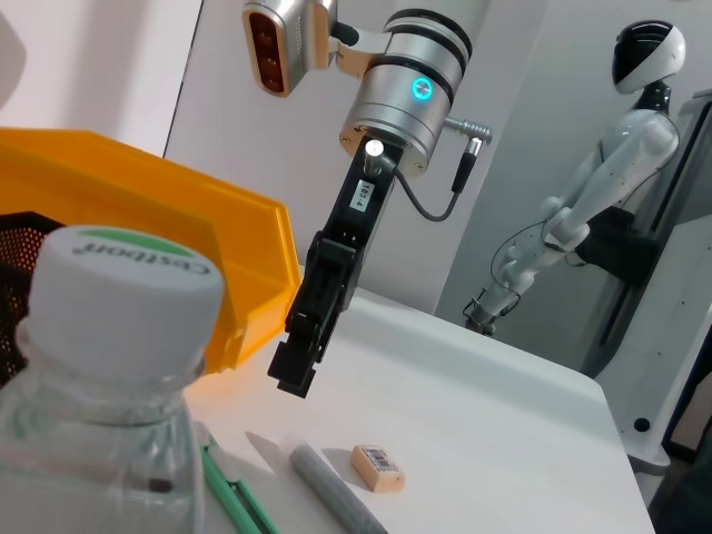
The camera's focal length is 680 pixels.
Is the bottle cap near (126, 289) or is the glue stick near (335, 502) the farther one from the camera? The glue stick.
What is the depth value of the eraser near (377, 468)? I'd say 41 centimetres.
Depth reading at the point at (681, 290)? About 191 centimetres from the camera.
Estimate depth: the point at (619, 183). I'd estimate 182 centimetres.
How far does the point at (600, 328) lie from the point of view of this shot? Estimated at 206 centimetres.
